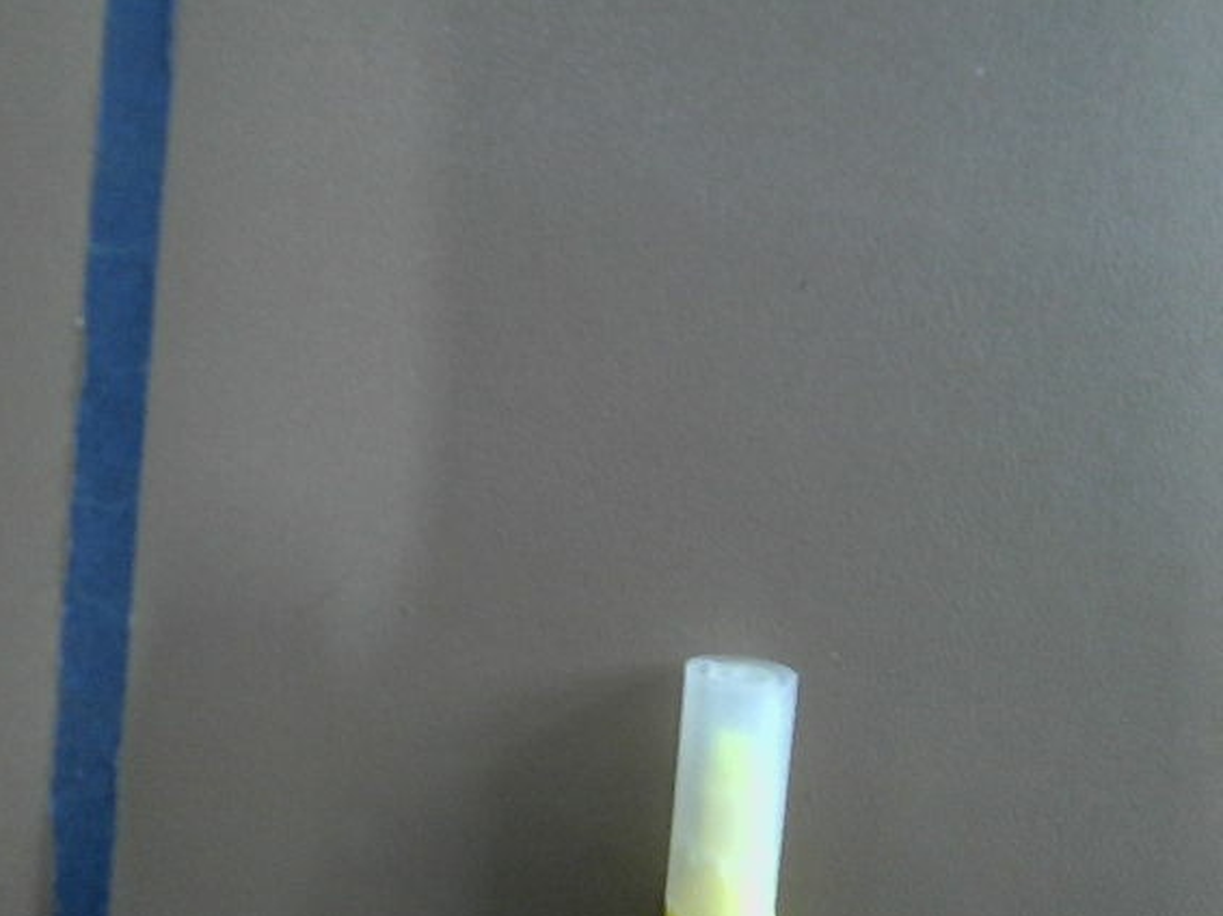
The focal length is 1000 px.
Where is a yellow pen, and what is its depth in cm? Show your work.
Position in the image: (727, 826)
Opposite edges: (671, 825), (783, 835)
Apparent size = √((783 - 671)² + (835 - 825)²) = 112 px
Actual size ≈ 1.6 cm
Distance from the camera = focal length · actual size / apparent size = 1000 · 1.6 / 112 = 14.3 cm
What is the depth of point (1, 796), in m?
0.149
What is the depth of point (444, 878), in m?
0.150
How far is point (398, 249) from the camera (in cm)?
14.2
